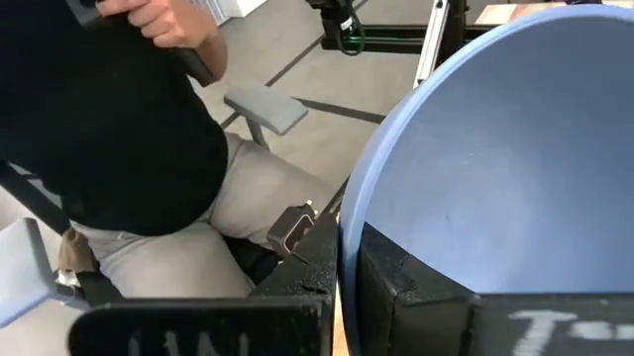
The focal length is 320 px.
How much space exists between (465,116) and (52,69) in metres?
0.552

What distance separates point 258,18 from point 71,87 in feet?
12.096

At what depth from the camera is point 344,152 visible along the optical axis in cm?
173.4

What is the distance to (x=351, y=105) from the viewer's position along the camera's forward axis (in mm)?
2023

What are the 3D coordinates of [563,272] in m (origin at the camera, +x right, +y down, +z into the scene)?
(0.118, 0.044, 0.152)

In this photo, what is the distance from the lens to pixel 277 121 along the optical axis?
0.751m

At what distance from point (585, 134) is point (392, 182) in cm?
9.1

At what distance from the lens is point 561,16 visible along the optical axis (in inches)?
3.88

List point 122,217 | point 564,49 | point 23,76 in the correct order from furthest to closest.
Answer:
point 122,217 → point 23,76 → point 564,49

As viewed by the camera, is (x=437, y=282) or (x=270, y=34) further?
(x=270, y=34)

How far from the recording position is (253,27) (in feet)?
11.634

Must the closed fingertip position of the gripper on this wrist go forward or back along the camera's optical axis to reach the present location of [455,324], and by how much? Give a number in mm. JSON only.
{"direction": "back", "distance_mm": 68}

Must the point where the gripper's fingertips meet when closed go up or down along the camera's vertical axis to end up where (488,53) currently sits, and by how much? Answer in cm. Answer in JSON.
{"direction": "up", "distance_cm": 6.2}

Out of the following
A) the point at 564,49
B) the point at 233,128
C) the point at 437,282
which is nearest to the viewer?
the point at 437,282

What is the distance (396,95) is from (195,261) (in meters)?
1.630

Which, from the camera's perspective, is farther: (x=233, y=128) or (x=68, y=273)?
(x=233, y=128)

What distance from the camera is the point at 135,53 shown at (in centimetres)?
51.4

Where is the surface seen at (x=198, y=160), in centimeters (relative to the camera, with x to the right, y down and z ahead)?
(-23.4, -3.8, 65.8)

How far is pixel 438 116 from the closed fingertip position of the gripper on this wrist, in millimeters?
58

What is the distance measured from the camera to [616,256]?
14.6 cm

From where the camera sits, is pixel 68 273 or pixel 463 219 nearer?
pixel 463 219

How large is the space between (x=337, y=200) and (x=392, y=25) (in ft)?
1.508

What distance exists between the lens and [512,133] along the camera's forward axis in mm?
138

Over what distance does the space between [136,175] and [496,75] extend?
1.957 feet

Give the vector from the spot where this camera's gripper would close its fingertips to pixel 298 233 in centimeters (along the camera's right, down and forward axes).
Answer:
(-2.7, 4.0, 23.5)

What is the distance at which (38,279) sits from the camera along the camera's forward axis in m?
0.571

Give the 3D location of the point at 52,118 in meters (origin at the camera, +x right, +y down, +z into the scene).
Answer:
(-0.385, -0.090, 0.472)
